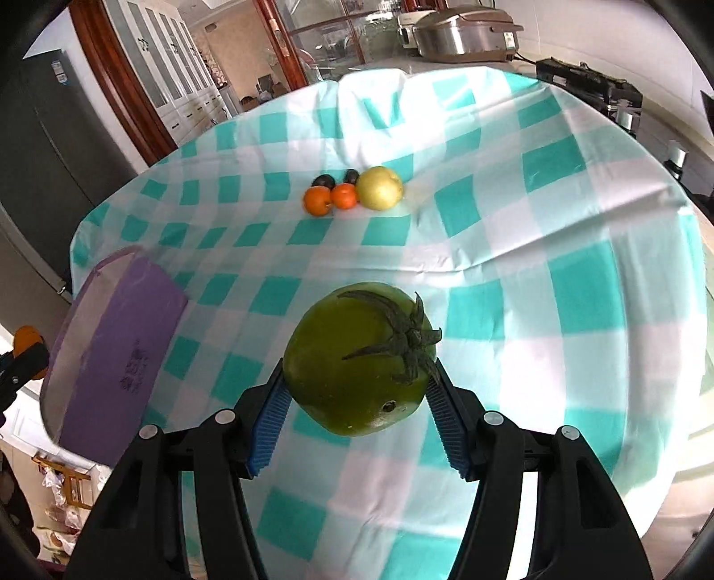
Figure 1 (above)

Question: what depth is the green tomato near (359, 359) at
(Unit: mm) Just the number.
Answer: 81

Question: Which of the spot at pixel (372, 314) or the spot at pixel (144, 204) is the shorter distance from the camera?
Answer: spot at pixel (372, 314)

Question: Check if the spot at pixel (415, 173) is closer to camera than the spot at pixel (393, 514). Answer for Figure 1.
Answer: No

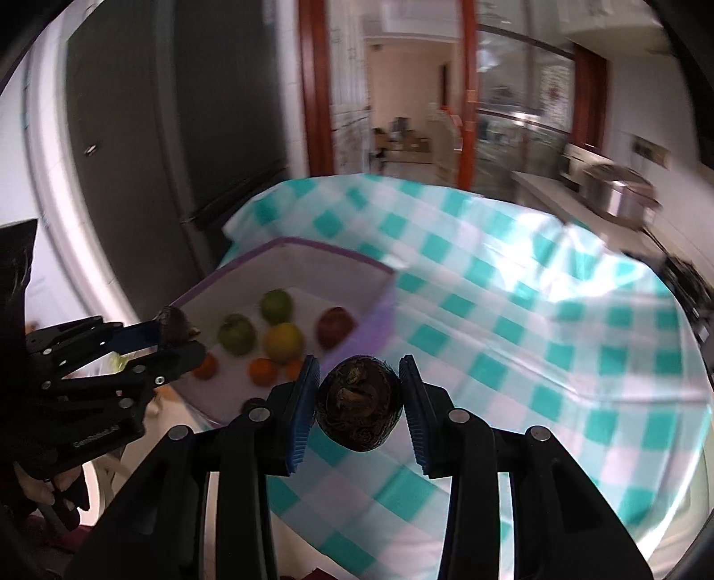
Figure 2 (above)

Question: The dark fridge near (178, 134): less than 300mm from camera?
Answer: No

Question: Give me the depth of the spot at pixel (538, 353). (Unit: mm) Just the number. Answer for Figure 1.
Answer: 179

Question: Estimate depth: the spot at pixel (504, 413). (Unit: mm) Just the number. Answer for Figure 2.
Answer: 320

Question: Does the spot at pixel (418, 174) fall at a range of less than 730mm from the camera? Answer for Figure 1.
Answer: Yes

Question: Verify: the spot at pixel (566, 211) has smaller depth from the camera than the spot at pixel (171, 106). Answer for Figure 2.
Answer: No

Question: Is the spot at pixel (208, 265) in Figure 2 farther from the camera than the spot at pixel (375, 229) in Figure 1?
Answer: Yes

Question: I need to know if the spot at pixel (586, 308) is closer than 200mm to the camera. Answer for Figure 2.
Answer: No

